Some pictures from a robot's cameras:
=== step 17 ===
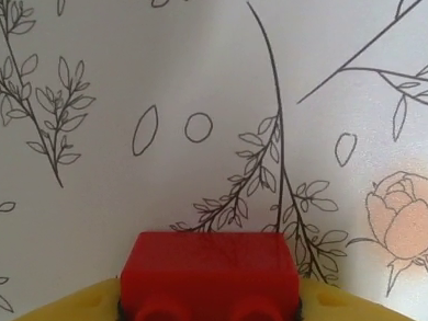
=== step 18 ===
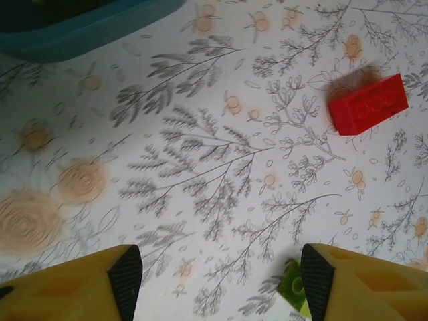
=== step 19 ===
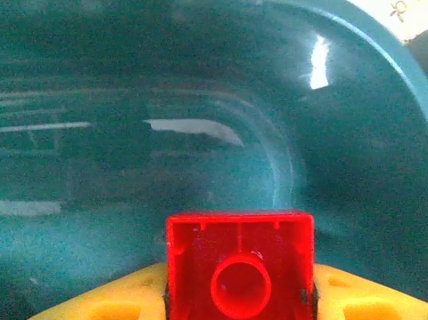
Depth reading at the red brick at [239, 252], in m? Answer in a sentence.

That's 0.071 m.

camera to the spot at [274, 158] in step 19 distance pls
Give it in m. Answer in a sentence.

It's roughly 0.130 m from the lens.

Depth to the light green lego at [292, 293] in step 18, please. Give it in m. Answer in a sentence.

The light green lego at [292, 293] in step 18 sits about 0.211 m away.

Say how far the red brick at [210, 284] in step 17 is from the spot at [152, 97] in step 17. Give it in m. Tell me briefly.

Roughly 0.039 m in a straight line.

